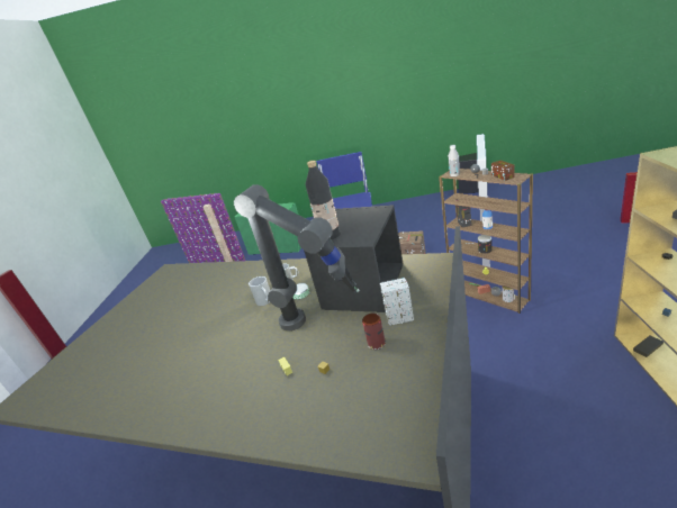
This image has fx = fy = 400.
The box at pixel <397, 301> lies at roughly 1.48 m from the camera.
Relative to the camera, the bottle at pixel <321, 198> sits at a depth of 1.50 m.
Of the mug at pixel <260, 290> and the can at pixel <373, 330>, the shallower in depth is the can.
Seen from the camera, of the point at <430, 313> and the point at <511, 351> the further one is the point at <511, 351>.
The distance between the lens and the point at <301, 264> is 2.11 m.
